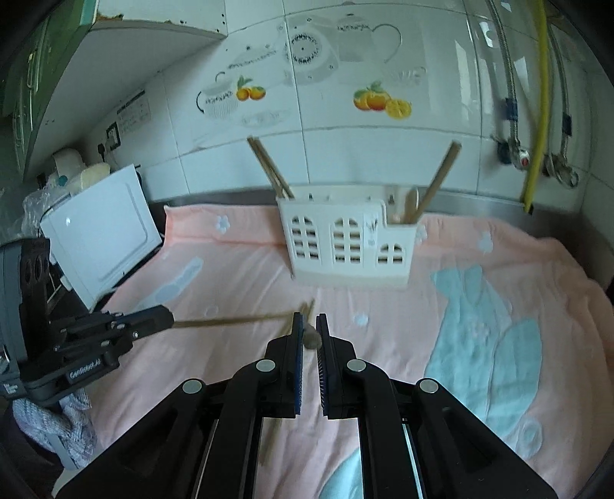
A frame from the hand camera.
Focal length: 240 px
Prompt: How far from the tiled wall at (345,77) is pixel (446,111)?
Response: Somewhere around 18.1 cm.

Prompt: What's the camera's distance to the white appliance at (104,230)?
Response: It's 40.1 cm away.

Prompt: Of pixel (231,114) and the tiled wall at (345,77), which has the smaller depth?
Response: That would be the tiled wall at (345,77).

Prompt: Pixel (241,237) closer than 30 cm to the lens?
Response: No.

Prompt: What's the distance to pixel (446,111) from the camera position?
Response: Roughly 28.7 cm.

